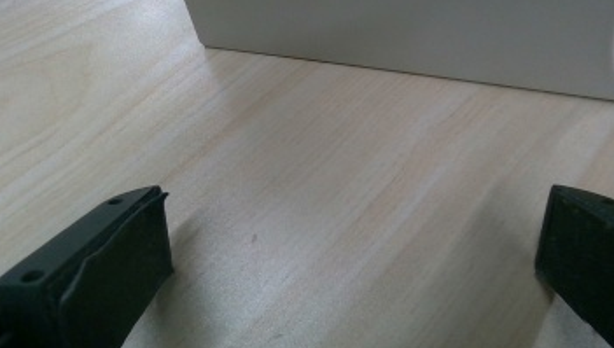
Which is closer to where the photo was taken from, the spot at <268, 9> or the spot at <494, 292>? The spot at <494, 292>.
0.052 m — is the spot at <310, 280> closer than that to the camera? No.
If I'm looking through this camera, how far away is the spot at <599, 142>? About 0.114 m.
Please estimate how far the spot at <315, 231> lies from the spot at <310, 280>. About 0.013 m.
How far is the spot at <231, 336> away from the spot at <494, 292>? About 0.066 m.
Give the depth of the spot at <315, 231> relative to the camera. About 0.103 m.
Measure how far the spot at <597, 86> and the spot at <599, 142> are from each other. About 0.017 m.
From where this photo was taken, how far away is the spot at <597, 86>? About 0.115 m.
